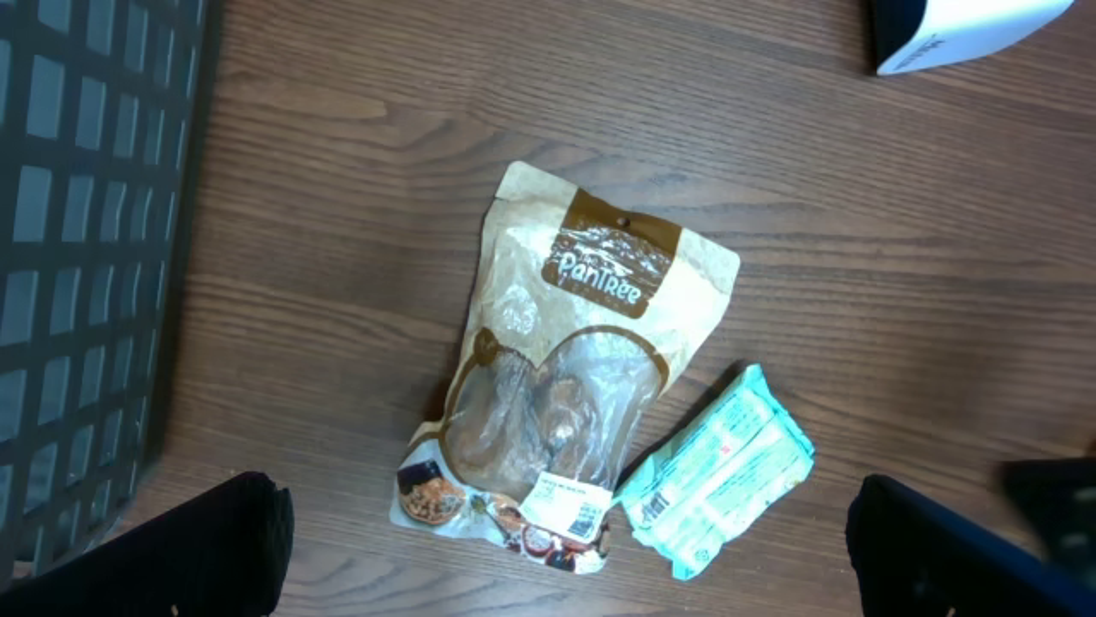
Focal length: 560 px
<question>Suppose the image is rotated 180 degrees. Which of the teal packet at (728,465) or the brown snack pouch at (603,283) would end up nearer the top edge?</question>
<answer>the teal packet</answer>
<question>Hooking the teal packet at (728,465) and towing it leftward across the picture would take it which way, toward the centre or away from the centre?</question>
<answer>toward the centre</answer>
